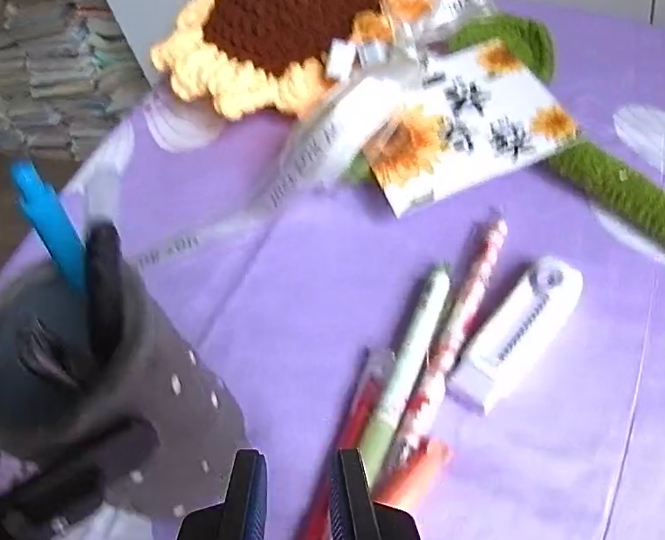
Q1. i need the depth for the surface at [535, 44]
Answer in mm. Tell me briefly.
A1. Roughly 328 mm.

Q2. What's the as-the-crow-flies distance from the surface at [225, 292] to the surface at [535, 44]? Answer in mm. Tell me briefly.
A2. About 263 mm, straight-line.

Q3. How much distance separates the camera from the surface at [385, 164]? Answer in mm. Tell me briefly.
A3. Approximately 273 mm.

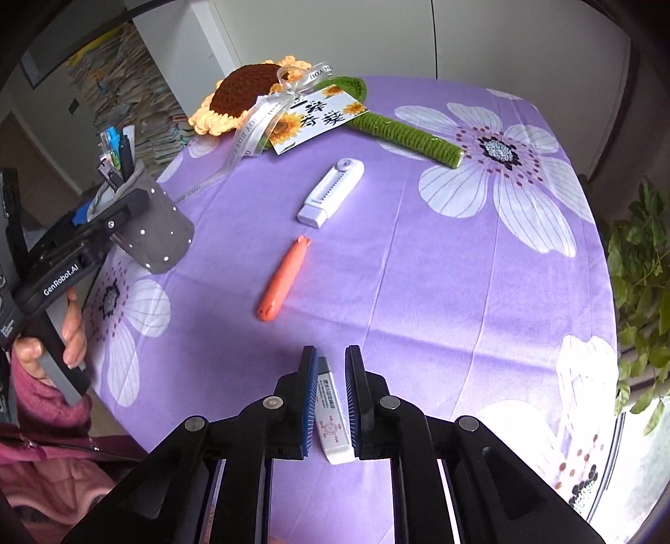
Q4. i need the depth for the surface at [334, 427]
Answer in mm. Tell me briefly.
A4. Roughly 131 mm.

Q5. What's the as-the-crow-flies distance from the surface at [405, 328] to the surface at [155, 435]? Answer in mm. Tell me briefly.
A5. About 218 mm, straight-line.

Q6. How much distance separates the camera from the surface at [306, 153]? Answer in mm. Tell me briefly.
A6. Approximately 256 mm.

